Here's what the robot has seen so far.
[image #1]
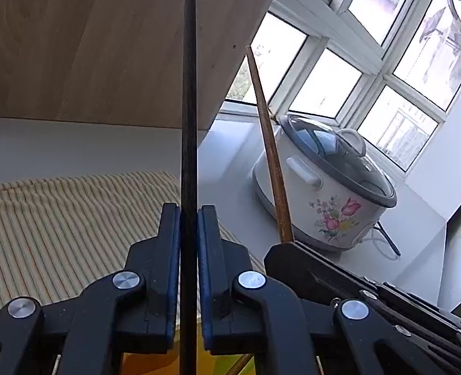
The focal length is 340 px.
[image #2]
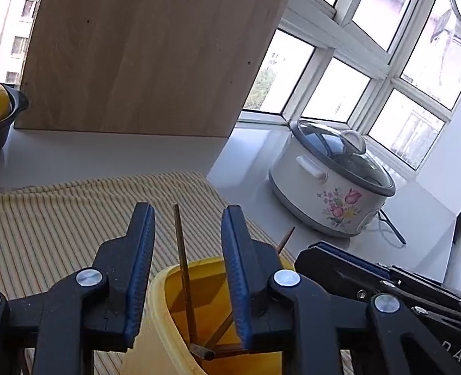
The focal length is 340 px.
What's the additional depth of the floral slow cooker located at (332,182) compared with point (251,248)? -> 50.6 cm.
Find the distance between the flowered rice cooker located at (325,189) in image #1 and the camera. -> 51.5 cm.
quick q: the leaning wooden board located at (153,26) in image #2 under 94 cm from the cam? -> Yes.
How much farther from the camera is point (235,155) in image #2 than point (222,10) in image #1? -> 24.1 cm.
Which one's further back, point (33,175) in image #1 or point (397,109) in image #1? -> Point (397,109) in image #1.
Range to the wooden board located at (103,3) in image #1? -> 41.3 cm.
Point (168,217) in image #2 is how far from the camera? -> 50.4 cm.
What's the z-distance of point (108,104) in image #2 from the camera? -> 58.6 cm.
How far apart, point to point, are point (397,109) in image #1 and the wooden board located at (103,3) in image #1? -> 168.5 cm.
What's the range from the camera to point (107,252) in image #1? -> 35.2 cm.
